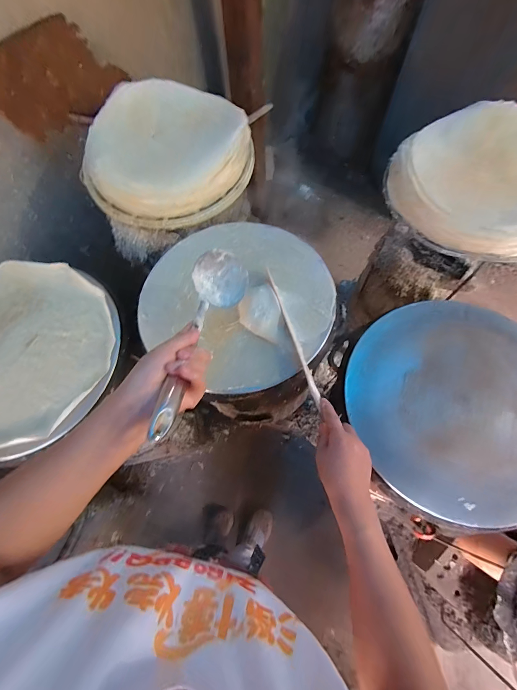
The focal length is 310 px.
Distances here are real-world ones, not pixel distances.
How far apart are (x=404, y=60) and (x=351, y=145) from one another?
0.42 metres

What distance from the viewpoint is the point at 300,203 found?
1.73 metres

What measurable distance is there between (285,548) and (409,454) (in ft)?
3.07

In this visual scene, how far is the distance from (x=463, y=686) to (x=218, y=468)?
3.583 ft

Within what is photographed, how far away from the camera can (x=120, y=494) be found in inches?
42.48

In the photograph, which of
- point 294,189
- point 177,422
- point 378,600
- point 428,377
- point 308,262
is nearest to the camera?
point 378,600

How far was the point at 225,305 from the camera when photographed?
504mm

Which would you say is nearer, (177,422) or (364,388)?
(364,388)

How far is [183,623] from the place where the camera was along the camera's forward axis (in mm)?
249

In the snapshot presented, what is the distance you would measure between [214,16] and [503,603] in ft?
5.89

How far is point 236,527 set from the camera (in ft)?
3.92

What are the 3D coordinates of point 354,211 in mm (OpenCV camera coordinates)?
(546, -759, 1745)

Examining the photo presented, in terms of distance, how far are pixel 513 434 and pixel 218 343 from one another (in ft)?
1.67

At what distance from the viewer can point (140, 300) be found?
1.985ft

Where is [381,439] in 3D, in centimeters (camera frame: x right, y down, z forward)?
(20.7, 15.9, 51.2)

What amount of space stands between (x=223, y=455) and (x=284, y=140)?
72.61 inches

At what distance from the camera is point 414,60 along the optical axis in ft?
4.40

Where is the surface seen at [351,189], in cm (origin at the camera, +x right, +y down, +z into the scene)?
(54.6, -91.6, 180.0)

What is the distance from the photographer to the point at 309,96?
1.80 meters

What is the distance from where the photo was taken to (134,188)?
2.196ft

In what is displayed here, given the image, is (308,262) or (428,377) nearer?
(428,377)

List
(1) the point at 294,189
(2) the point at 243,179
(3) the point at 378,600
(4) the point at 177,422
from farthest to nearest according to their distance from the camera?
1. (1) the point at 294,189
2. (4) the point at 177,422
3. (2) the point at 243,179
4. (3) the point at 378,600

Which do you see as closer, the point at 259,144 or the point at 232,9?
the point at 232,9
